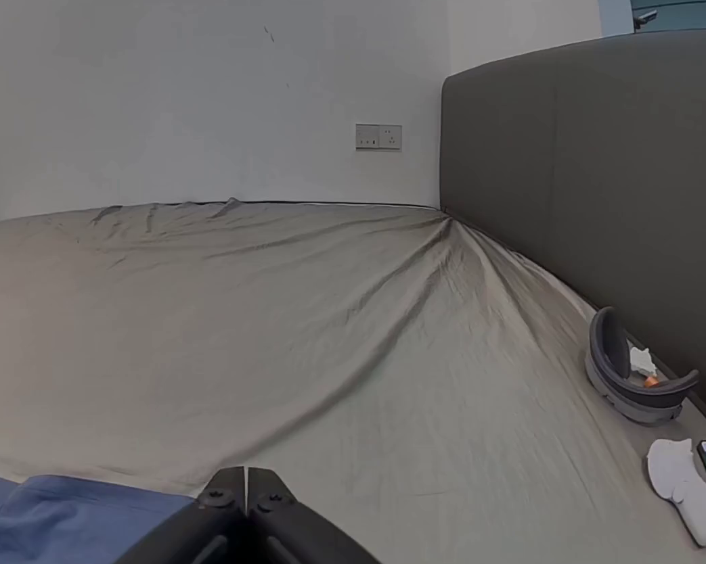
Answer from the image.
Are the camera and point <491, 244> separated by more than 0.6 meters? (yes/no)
yes
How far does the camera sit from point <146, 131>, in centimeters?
124.6
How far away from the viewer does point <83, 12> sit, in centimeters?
100.4
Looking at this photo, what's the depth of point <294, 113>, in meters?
1.323
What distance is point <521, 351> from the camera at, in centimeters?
51.8
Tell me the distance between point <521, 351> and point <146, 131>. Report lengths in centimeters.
141.0
